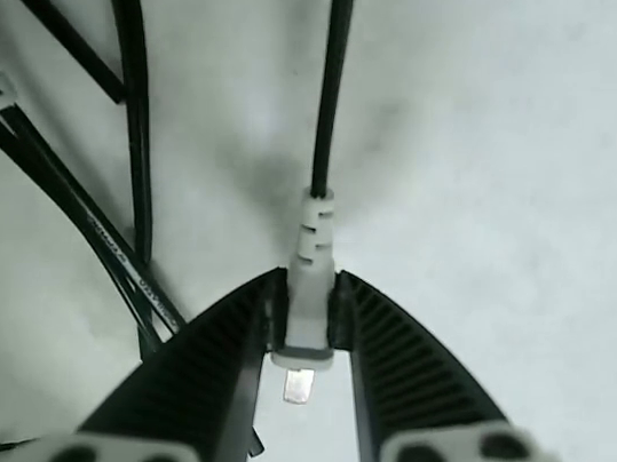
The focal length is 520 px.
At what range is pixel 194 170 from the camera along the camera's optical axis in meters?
0.128

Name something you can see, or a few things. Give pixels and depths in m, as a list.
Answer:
- white held plug (303, 321): 0.125 m

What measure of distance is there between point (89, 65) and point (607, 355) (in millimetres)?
149

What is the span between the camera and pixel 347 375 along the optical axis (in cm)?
16.4

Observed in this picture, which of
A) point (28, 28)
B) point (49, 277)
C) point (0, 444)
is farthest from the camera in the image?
point (0, 444)

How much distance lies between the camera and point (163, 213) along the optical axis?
137mm

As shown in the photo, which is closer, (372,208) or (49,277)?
(372,208)

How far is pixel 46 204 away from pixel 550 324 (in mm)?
138

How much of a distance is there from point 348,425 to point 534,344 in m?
0.069

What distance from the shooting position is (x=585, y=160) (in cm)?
11.1

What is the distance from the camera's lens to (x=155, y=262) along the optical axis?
14.8cm

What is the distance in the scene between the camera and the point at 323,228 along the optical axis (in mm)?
118

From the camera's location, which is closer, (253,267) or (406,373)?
(406,373)

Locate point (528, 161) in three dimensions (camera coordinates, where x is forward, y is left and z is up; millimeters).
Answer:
(113, -48, 15)

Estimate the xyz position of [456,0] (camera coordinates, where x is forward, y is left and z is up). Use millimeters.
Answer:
(97, -28, 43)

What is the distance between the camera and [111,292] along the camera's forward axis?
0.157 metres

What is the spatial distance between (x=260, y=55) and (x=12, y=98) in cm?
5.4

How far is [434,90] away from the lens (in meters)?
0.107
